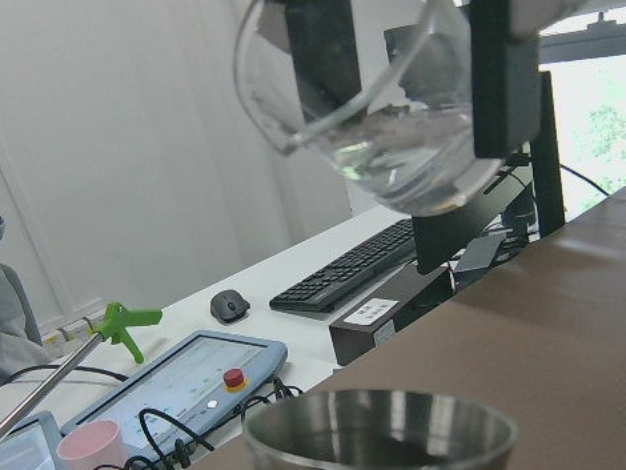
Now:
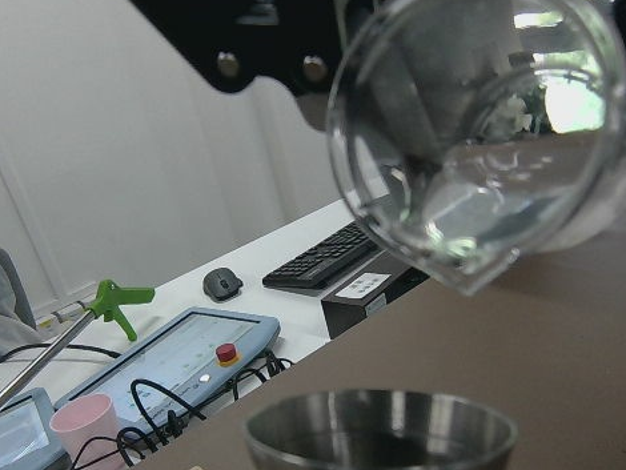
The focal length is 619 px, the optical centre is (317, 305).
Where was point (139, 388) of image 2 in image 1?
[146, 415]
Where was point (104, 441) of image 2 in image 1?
[111, 469]
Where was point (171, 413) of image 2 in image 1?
[178, 441]
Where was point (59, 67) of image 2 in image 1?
[69, 86]
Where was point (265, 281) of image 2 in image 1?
[272, 304]
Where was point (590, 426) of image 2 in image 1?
[603, 466]
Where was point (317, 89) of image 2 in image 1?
moved
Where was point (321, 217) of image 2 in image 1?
[329, 238]
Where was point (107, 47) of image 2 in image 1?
[117, 66]
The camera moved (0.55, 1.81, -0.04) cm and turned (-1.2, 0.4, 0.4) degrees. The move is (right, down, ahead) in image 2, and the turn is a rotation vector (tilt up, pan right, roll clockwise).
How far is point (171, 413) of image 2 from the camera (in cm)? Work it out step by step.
Same point in image 1: (178, 441)
Lens distortion: small
Without the rotation = (178, 441) rotated by (1.2, -0.4, -0.4) degrees = (175, 429)
Shift in y = 429 - 413 = 16 px
Pixels from centre = 429 - 305 = 124 px
Depth = (focal length * move down - pixels from centre * move ahead) / shift = (619 * 1.81 - 124 * (-0.04)) / 16 = (1120.39 - (-4.96)) / 16 = 1125.35 / 16 = 70.3 cm
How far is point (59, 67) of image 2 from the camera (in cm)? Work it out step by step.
Same point in image 1: (69, 86)
Lens distortion: small
Without the rotation = (69, 86) rotated by (1.2, -0.4, -0.4) degrees = (60, 72)
Shift in y = 72 - 67 = 5 px, too small to triangulate
Depth by eye ~ 225.1 cm
